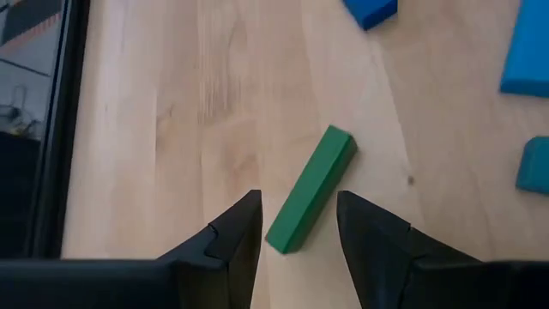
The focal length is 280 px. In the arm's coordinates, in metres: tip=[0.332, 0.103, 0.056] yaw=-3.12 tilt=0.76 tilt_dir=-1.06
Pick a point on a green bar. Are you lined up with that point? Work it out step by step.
Green bar: pixel (312, 189)
Spot straight below the gripper: (337, 219)
Error right in the image ≈ -0.008 m
Error up in the image ≈ 0.014 m
Image right, in the arm's axes = (cos(yaw), sin(yaw)) = (cos(-3.12), sin(-3.12)) = (-1.000, -0.022)
Image up, in the arm's axes = (-sin(yaw), cos(yaw)) = (0.022, -1.000)
Move = error right · image right + error up · image up = -0.008 · (-1.000, -0.022) + 0.014 · (0.022, -1.000) = (0.008, -0.014) m
Target = tip + move = (0.332, 0.103) + (0.008, -0.014) = (0.340, 0.089) m
Length of the move = √(0.008² + (-0.014)²) = 0.016 m
Lined up (within 0.02 m)? 0.016 < 0.02, so yes
